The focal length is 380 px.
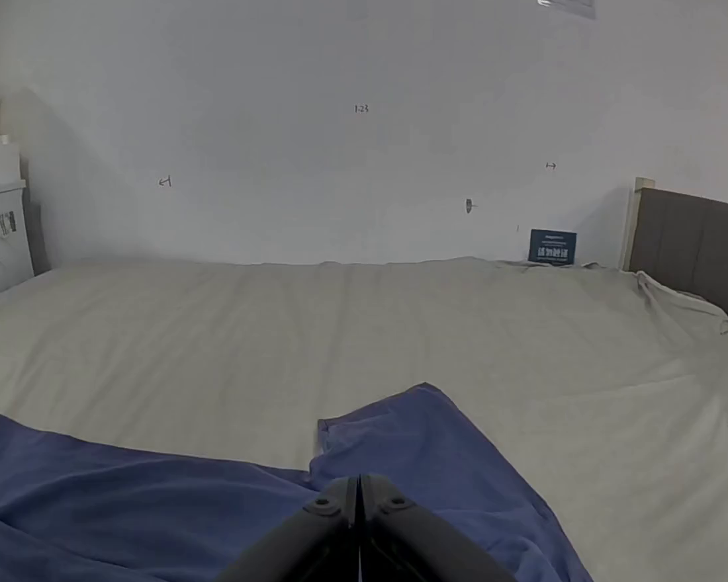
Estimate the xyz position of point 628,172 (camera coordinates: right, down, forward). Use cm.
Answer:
(91.4, -42.9, 106.3)

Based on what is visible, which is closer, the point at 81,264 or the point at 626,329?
the point at 626,329

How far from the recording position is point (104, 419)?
365 mm

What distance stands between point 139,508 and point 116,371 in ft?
0.898

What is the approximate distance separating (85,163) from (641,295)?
5.807 feet

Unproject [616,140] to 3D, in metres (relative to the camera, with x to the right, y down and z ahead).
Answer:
(0.851, -0.526, 1.032)

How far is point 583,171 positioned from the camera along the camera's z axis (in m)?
1.072

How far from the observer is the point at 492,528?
0.264 metres

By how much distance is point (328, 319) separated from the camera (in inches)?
26.33

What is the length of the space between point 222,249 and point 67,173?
2.300 ft

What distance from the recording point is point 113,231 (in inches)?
44.57

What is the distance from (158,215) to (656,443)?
1.366 meters

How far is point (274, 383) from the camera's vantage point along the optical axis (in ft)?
1.531

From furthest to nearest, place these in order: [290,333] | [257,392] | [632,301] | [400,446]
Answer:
[632,301] → [290,333] → [257,392] → [400,446]

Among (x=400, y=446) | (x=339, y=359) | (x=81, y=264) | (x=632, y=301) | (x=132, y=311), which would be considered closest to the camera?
(x=400, y=446)

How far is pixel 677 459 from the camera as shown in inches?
12.07

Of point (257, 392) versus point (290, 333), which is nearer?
point (257, 392)

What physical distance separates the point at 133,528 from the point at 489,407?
0.403m

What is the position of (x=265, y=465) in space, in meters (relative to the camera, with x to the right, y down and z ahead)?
(-0.096, 0.168, 0.332)

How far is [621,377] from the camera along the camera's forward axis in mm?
466

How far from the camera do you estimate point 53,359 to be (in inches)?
18.61

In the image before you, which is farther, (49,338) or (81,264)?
(81,264)

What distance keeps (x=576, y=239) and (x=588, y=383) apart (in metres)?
0.852
